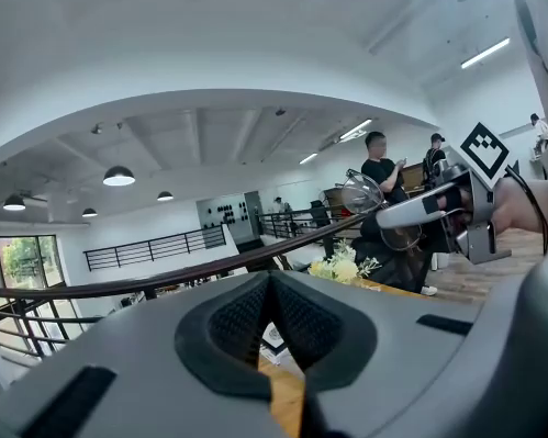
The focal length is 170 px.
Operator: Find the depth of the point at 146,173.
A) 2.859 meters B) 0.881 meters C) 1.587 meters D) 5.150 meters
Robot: D)
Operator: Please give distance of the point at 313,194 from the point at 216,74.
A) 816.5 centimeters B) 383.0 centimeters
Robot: A)
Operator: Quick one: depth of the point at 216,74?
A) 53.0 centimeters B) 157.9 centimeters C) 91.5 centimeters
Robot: C)
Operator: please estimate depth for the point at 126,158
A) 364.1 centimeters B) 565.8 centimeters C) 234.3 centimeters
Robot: A)
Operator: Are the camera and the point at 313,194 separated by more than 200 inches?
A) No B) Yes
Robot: B)
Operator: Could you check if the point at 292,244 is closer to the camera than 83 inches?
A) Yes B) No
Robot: A)
